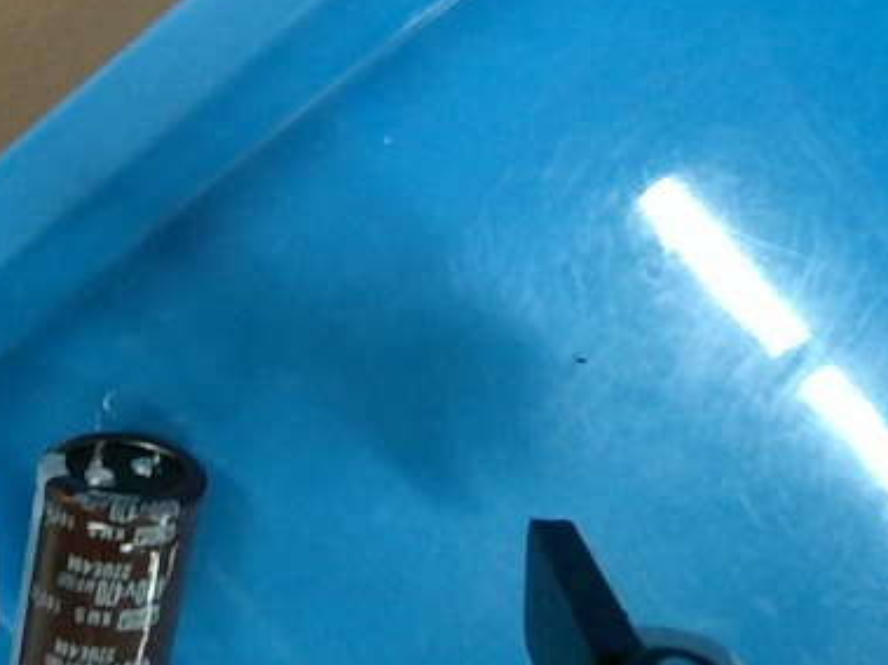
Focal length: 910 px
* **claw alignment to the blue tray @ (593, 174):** Right by 60 mm, up by 71 mm.
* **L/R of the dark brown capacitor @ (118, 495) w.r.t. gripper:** Left.
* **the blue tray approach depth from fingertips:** 5 mm.
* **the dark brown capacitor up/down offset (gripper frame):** Up by 17 mm.
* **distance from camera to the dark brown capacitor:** 155 mm.
